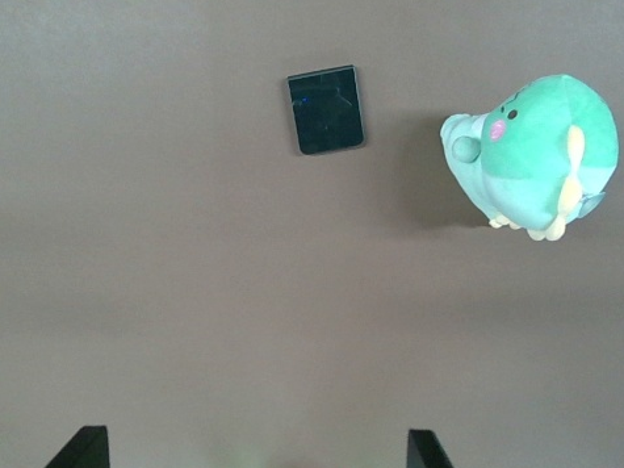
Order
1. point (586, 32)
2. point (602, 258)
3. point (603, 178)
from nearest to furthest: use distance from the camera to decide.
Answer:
point (603, 178) < point (586, 32) < point (602, 258)

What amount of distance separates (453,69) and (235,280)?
0.342m

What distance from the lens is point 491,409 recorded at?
0.655 meters

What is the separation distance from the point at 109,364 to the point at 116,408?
65 mm

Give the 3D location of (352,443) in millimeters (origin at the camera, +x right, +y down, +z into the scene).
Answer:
(54, 281, 670)

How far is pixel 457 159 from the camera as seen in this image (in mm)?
511

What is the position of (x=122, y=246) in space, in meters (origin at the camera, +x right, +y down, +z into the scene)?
(-0.228, 0.015, 0.606)

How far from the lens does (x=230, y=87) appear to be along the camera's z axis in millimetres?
560

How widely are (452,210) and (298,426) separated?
34.2 centimetres

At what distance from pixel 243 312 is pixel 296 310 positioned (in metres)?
0.065

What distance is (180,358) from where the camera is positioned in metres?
0.641

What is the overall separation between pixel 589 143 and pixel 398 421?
42.1cm

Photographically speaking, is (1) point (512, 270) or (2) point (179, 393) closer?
(1) point (512, 270)

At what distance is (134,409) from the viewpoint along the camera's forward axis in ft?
2.166

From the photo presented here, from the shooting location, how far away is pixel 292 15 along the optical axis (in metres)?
0.540

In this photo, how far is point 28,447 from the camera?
68.1 centimetres

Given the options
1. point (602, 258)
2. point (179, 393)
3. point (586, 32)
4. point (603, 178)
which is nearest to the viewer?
point (603, 178)

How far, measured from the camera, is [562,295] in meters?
0.616

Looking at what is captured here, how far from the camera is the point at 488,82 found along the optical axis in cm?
55.5

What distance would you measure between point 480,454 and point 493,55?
50.0 centimetres

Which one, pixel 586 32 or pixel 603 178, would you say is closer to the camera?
pixel 603 178

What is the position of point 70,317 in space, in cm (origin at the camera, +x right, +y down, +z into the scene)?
(-30.6, 10.6, 62.9)

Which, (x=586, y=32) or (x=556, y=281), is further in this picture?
(x=556, y=281)
